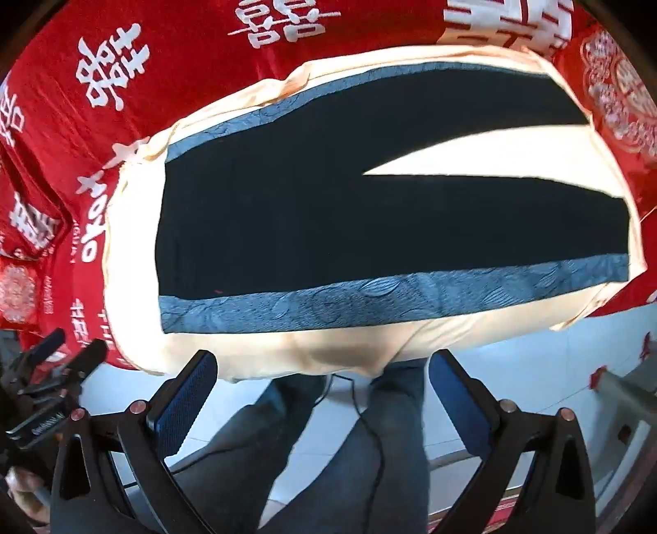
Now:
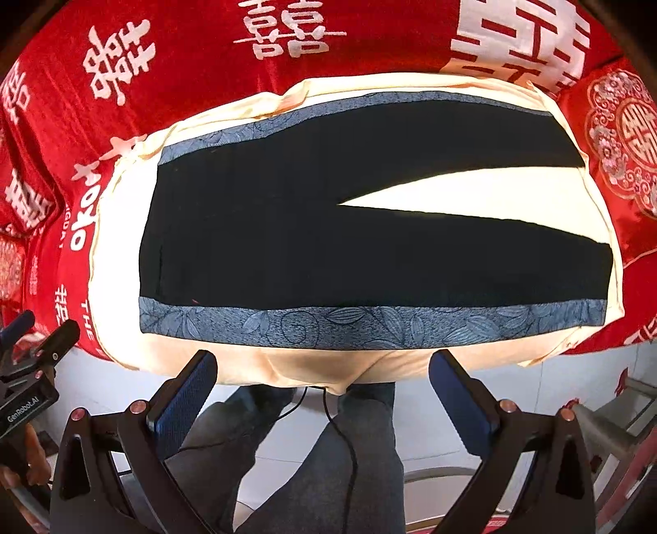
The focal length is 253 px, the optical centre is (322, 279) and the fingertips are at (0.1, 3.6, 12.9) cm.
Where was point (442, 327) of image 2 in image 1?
[478, 289]
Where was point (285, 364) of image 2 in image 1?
[318, 347]
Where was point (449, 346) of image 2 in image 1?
[486, 309]
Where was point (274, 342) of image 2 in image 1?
[306, 325]
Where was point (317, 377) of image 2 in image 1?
[353, 358]
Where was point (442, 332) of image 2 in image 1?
[479, 295]
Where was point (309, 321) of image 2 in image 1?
[342, 297]
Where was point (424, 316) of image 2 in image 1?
[460, 279]
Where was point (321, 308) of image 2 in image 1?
[353, 282]
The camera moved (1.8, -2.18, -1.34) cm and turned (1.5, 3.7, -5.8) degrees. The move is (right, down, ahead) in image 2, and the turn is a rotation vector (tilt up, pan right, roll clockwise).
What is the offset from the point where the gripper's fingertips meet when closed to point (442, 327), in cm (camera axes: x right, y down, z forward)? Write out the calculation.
Same point in image 1: (478, 289)
Lens distortion: large, but it mostly cancels out here
Without the rotation = (478, 289) rotated by (-1.5, -3.7, 5.8) degrees = (455, 310)
Parallax in y = 310 - 327 = -17 px
Pixels from centre = 310 - 279 = 31 px
Depth = (focal length * move down - pixels from centre * move ahead) / parallax = (253 * (-2.18) - 31 * (-1.34)) / (-17) = (-551.54 - (-41.54)) / (-17) = -510 / (-17) = 30.0 cm
Right of the camera ~ 15.7 cm
Down from the camera ~ 6.2 cm
Offset = (right, down, depth) - fingertips = (15.7, 6.2, 30.0) - (0.1, 3.6, 12.9) = (15.6, 2.6, 17.1) cm
Between the fingers? no
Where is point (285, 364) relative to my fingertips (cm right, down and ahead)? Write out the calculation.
Same point in image 1: (318, 347)
Lens distortion: too large to triangulate
Estimated depth ~ 36.4 cm
Right of the camera ~ -5.7 cm
Down from the camera ~ 12.7 cm
Offset = (right, down, depth) - fingertips = (-5.7, 12.7, 36.4) - (0.1, 3.6, 12.9) = (-5.8, 9.1, 23.5) cm
Between the fingers? no
